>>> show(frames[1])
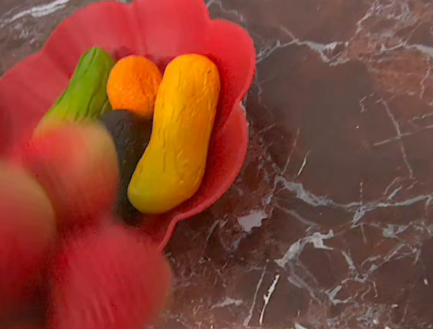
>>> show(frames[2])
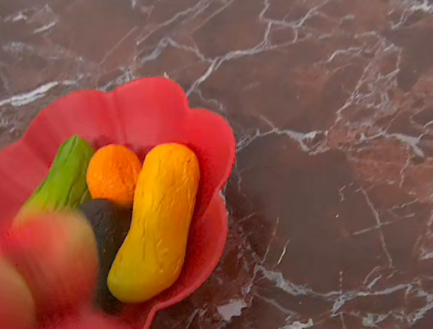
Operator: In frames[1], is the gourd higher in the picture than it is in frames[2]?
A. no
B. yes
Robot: B.
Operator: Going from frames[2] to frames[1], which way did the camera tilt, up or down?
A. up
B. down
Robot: B.
